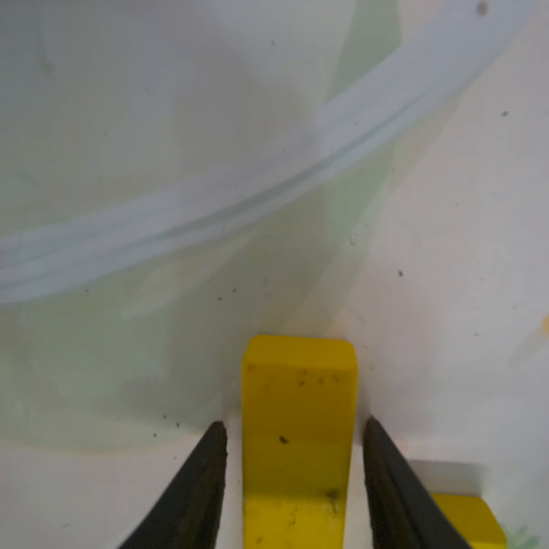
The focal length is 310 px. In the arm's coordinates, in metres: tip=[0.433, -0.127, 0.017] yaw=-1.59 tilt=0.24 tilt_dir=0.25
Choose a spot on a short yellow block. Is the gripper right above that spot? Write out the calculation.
Short yellow block: pixel (299, 403)
Spot straight below the gripper: (298, 439)
Offset right in the picture ≈ 0.002 m
Offset up in the picture ≈ 0.021 m
Picture right, in the arm's axes = (cos(yaw), sin(yaw)) = (cos(-1.59), sin(-1.59)) = (-0.019, -1.000)
Picture up, in the arm's axes = (-sin(yaw), cos(yaw)) = (1.000, -0.019)
Move = offset right * picture right + offset up * picture up = 0.002 * (-0.019, -1.000) + 0.021 * (1.000, -0.019) = (0.021, -0.002) m
New position = tip + move = (0.433, -0.127) + (0.021, -0.002) = (0.454, -0.129) m
Distance to move = sqrt(0.021^2 + (-0.002)^2) = 0.021 m
Lined up (within 0.02 m)? 0.021 >= 0.02, so no
